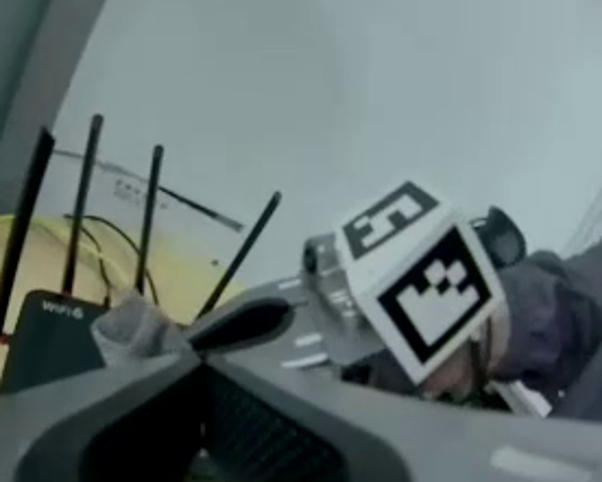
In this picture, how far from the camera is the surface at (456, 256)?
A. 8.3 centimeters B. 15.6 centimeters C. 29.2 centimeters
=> B. 15.6 centimeters
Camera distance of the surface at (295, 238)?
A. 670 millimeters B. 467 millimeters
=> A. 670 millimeters
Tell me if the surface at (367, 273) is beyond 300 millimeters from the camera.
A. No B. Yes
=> A. No
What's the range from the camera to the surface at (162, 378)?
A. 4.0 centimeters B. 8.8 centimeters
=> B. 8.8 centimeters
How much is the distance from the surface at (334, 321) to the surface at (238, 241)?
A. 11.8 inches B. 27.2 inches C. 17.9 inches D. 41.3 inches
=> C. 17.9 inches
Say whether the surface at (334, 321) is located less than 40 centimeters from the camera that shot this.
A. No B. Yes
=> B. Yes
